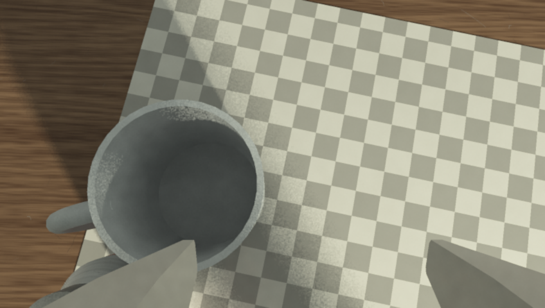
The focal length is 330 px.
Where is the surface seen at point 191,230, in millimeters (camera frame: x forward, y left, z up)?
(220, 54, -50)

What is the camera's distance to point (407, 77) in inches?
9.63

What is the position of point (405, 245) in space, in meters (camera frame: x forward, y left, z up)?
(0.225, -0.090, -0.062)

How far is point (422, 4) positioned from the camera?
25.5cm

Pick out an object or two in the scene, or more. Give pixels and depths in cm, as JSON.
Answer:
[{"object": "mug", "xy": [171, 184], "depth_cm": 22.5}]

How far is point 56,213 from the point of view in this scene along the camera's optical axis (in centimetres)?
15.1

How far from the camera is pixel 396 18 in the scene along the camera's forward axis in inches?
9.96

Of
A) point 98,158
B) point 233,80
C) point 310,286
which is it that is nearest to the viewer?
point 98,158

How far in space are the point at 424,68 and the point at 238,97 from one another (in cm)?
13.9

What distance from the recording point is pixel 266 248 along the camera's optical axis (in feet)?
0.73

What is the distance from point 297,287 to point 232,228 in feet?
0.19

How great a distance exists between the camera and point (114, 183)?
158 mm

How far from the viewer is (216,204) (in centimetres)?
22.3

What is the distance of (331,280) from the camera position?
0.22m

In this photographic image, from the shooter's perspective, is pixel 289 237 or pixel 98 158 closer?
pixel 98 158

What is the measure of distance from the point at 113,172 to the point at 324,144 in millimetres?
137

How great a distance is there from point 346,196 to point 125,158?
14.2 cm

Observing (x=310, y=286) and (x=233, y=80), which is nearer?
(x=310, y=286)
